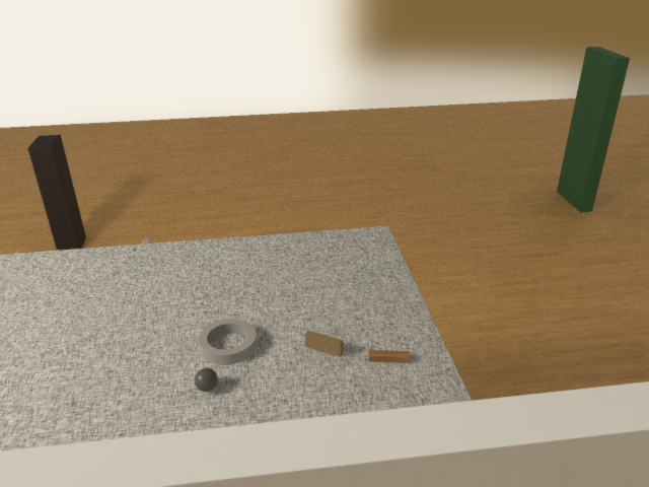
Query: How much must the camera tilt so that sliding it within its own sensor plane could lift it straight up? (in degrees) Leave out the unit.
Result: 30
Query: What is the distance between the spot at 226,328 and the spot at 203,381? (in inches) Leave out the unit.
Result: 6.5
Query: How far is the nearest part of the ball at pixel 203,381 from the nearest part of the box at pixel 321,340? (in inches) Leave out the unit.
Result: 6.9
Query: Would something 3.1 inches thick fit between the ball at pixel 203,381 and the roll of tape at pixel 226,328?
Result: no
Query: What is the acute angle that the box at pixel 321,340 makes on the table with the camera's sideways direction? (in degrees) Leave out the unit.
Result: 25
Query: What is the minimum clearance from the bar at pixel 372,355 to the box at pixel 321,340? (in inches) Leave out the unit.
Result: 1.9
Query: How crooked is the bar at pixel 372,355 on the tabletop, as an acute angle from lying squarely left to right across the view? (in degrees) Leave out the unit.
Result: 5
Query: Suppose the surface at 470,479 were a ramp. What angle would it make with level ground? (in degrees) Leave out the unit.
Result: 90
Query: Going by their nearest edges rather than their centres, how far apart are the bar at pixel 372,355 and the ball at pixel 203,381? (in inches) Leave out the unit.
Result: 10.6
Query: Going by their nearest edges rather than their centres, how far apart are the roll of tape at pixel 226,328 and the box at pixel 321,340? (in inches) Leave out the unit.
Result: 3.6
